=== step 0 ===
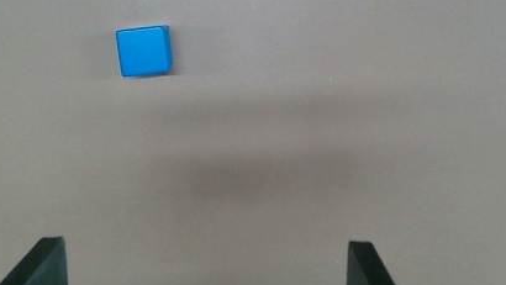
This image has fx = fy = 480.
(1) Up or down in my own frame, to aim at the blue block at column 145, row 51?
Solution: up
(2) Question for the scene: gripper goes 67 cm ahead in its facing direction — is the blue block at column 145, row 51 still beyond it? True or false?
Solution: false
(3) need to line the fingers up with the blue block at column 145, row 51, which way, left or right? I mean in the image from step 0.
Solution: left
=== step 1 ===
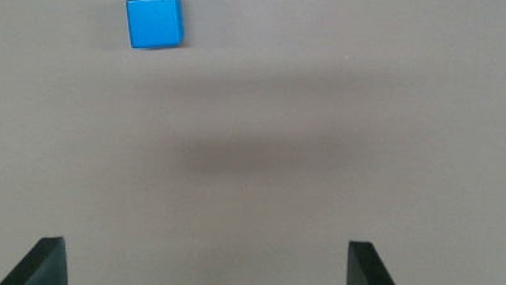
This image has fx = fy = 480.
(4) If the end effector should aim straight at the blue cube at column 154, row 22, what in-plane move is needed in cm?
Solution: 8 to the left / 8 up
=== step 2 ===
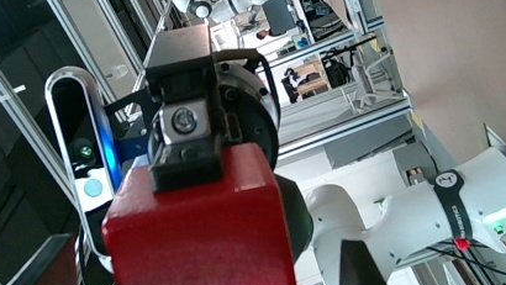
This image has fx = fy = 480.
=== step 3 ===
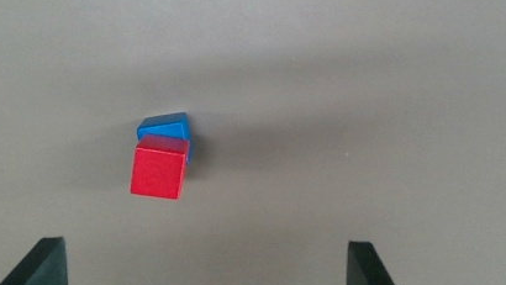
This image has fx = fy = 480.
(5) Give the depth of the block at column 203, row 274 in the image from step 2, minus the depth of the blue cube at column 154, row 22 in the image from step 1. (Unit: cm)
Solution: -33
